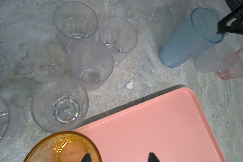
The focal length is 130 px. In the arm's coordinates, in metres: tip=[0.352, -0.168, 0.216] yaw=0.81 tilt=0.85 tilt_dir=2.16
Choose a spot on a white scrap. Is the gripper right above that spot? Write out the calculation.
White scrap: pixel (129, 85)
Where the gripper would land: (97, 141)
Gap right in the picture ~ 0.076 m
Gap up in the picture ~ 0.123 m
Picture right, in the arm's axes = (cos(yaw), sin(yaw)) = (cos(0.81), sin(0.81)) = (0.689, 0.724)
Picture up, in the arm's axes = (-sin(yaw), cos(yaw)) = (-0.724, 0.689)
Move = gap right * picture right + gap up * picture up = 0.076 * (0.689, 0.724) + 0.123 * (-0.724, 0.689) = (-0.037, 0.140) m
Goal = tip + move = (0.352, -0.168) + (-0.037, 0.140) = (0.315, -0.028) m
Length of the move = sqrt((-0.037)**2 + 0.140**2) = 0.145 m
Lined up (within 0.02 m)? 0.145 >= 0.02, so no
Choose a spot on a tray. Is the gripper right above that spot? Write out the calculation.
Tray: pixel (168, 135)
Where the gripper would land: (97, 141)
Gap right in the picture ~ 0.176 m
Gap up in the picture ~ 0.010 m
Picture right, in the arm's axes = (cos(yaw), sin(yaw)) = (cos(0.81), sin(0.81)) = (0.689, 0.724)
Picture up, in the arm's axes = (-sin(yaw), cos(yaw)) = (-0.724, 0.689)
Move = gap right * picture right + gap up * picture up = 0.176 * (0.689, 0.724) + 0.010 * (-0.724, 0.689) = (0.114, 0.134) m
Goal = tip + move = (0.352, -0.168) + (0.114, 0.134) = (0.466, -0.034) m
Length of the move = sqrt(0.114**2 + 0.134**2) = 0.176 m
Lined up (within 0.02 m)? 0.176 >= 0.02, so no
